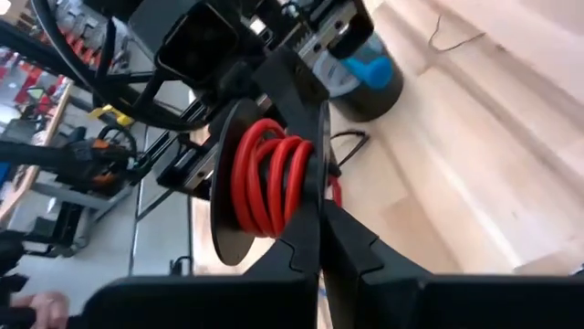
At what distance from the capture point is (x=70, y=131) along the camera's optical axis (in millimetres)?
3469

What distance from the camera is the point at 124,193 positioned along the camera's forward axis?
306.6 cm

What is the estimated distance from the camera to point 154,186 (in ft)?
8.89

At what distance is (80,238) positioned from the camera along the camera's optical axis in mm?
3191

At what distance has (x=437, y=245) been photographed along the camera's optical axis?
302 millimetres

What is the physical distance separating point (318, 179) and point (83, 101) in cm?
417.9

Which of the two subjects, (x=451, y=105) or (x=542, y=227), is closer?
(x=542, y=227)

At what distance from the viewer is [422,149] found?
354 millimetres

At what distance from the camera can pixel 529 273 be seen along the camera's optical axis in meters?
0.25

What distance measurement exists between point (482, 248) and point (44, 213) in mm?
4403

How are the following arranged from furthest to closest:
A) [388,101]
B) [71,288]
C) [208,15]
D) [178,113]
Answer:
[71,288]
[178,113]
[388,101]
[208,15]

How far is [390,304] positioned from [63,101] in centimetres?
376.8

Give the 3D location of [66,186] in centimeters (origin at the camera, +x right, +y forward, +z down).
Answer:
(-227.1, 294.4, 25.0)

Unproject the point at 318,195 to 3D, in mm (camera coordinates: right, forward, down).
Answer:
(10, 102, 11)

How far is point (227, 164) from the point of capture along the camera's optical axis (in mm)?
110

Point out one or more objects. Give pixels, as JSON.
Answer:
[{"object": "red wire", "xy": [265, 176]}]

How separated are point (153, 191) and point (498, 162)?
9.218ft

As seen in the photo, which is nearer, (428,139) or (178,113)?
(428,139)
